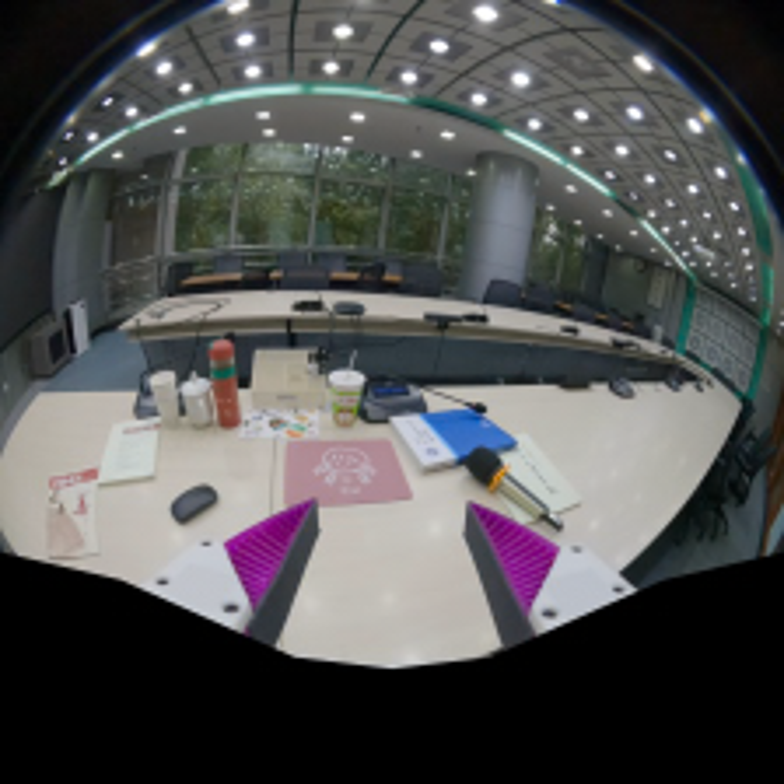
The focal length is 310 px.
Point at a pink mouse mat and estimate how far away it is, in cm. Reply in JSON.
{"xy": [348, 467], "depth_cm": 66.1}
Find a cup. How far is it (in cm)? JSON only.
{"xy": [348, 397], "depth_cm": 75.1}
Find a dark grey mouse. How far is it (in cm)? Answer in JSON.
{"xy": [194, 502], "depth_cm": 45.9}
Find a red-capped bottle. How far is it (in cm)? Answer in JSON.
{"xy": [225, 383], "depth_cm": 66.5}
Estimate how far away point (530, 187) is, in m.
3.41
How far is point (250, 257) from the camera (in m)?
4.51
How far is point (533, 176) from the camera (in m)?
3.36
